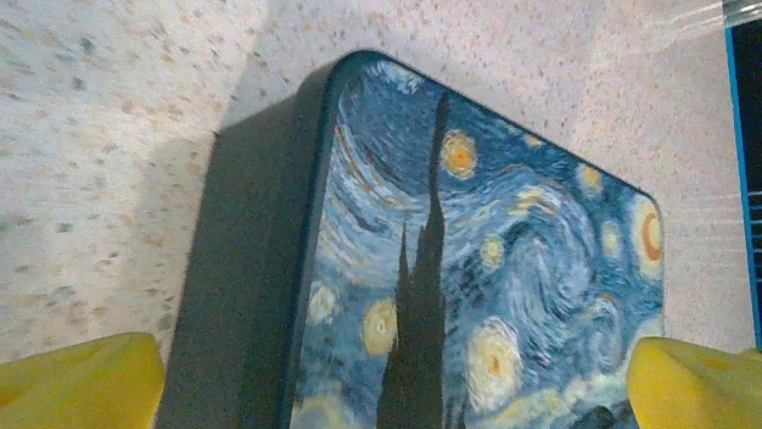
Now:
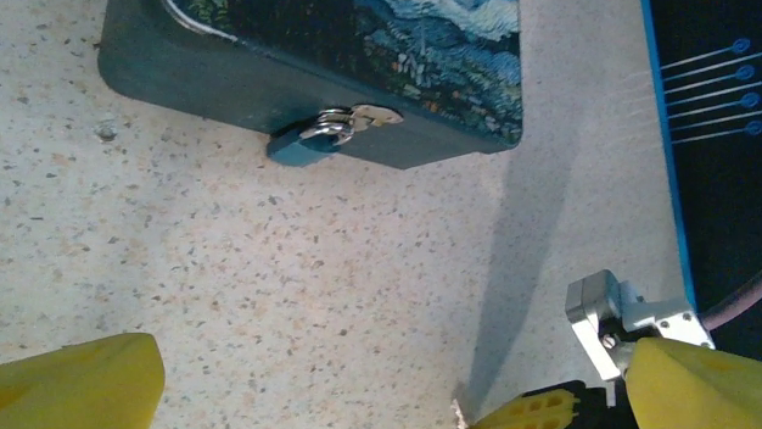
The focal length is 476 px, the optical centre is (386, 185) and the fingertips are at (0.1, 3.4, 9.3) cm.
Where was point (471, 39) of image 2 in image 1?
[617, 413]
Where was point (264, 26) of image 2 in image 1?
out of view
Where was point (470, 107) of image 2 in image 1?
out of view
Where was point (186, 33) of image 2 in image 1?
out of view
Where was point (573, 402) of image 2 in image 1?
out of view
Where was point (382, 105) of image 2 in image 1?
out of view
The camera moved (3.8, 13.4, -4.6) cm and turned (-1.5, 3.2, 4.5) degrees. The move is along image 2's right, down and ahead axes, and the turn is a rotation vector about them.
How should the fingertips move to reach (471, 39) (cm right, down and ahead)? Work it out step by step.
In image 1: (617, 413)
Lens distortion: small
Corrected for the turn = (617, 413) rotated by (1.5, -3.2, -4.5) degrees = (598, 375)
Parallax in y = 375 - 39 = 336 px
Pixels from centre = 375 - 185 = 190 px
Depth = (focal length * move down - pixels from centre * move ahead) / parallax = (476 * 13.4 - 190 * (-4.6)) / 336 = (6378.4 - (-874)) / 336 = 7252.4 / 336 = 21.6 cm
Right of the camera = (x - centre x) * depth / focal length = (471 - 386) * 21.6 / 476 = 3.9 cm
Down from the camera = (y - centre y) * depth / focal length = (39 - 185) * 21.6 / 476 = -6.6 cm
Offset = (right, down, depth) - fingertips = (3.9, -6.6, 21.6) - (0.1, 3.4, 9.3) = (3.8, -10.0, 12.3) cm
Between the fingers? no
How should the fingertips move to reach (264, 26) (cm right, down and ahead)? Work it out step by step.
In image 1: out of view, so can't triangulate
Depth by eye ~ 14.0 cm
Right of the camera = (x - centre x) * depth / focal length = (264 - 386) * 14.0 / 476 = -3.6 cm
Down from the camera = (y - centre y) * depth / focal length = (26 - 185) * 14.0 / 476 = -4.7 cm
Offset = (right, down, depth) - fingertips = (-3.6, -4.7, 14.0) - (0.1, 3.4, 9.3) = (-3.7, -8.1, 4.7) cm
Between the fingers? no
